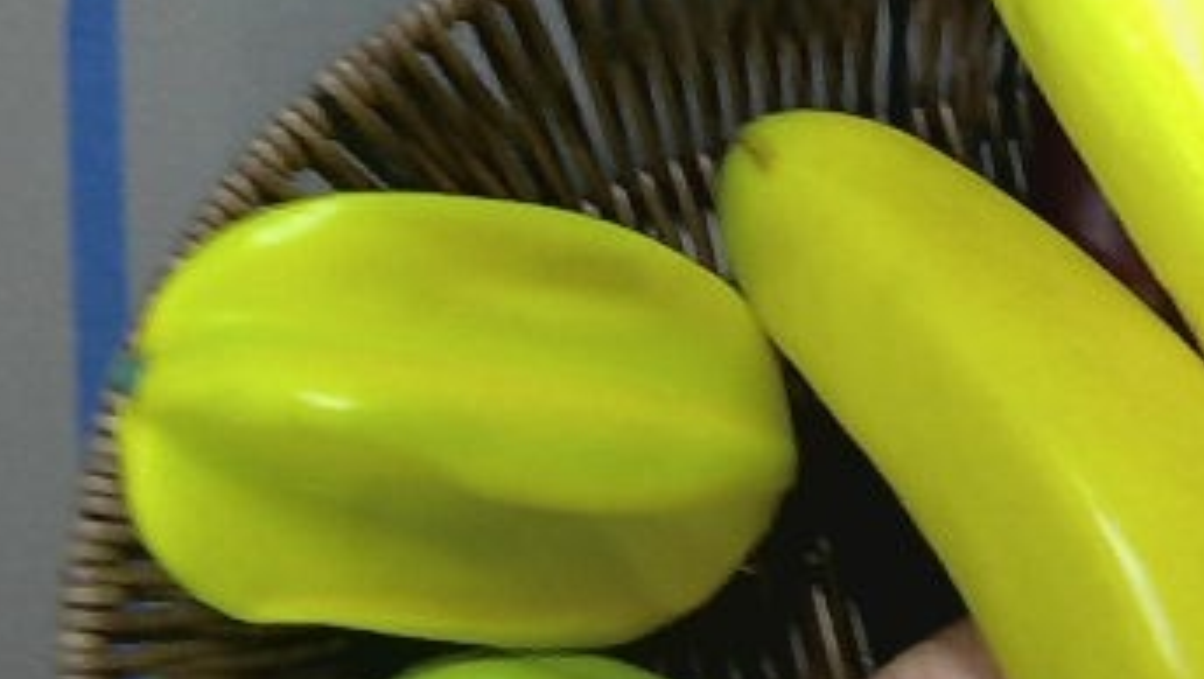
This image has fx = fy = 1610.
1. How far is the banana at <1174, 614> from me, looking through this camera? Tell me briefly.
Looks like 16.6 centimetres.
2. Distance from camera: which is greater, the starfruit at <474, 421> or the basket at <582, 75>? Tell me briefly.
The basket is deeper.
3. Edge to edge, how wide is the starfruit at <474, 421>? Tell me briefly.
Something like 5.9 centimetres.
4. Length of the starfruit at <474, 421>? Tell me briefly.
close to 8.7 centimetres
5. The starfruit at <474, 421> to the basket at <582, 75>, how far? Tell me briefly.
My estimate is 7.0 centimetres.
